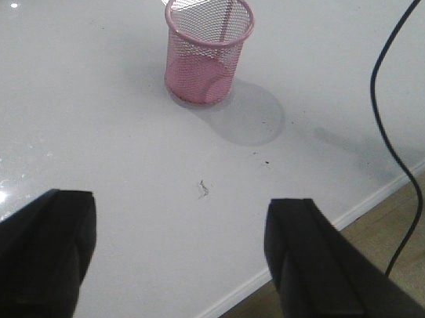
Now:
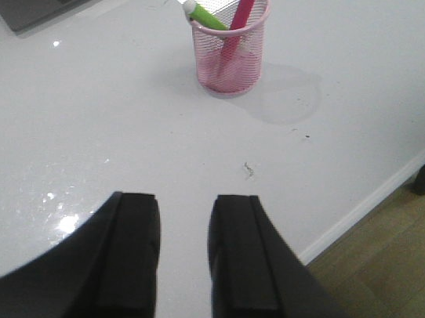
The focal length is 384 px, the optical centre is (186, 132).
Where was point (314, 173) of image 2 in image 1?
[268, 202]
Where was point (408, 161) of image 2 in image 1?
[359, 204]
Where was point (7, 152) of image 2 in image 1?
out of view
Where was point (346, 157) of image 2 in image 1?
[302, 190]
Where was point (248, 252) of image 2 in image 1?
on the gripper
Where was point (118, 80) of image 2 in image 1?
[79, 68]
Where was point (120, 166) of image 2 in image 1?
[66, 164]
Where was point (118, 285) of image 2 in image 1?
on the gripper
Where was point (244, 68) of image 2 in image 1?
[215, 82]
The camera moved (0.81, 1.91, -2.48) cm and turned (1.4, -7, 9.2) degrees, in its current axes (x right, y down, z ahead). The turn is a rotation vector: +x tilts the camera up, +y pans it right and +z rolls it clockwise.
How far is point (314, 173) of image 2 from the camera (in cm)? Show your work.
In image 1: (268, 202)
Lens distortion: small
Without the rotation = (268, 202) rotated by (-1.4, 7, -9.2) degrees = (330, 196)
Disparity in y = 196 - 173 = 23 px
Pixels from centre = 196 - 132 = 64 px
Depth = (focal length * move down - pixels from centre * move ahead) / disparity = (384 * 1.91 - 64 * (-2.48)) / 23 = (733.44 - (-158.72)) / 23 = 892.16 / 23 = 38.8 cm
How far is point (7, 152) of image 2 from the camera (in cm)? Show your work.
In image 1: out of view, so can't triangulate
Depth ~ 44.8 cm
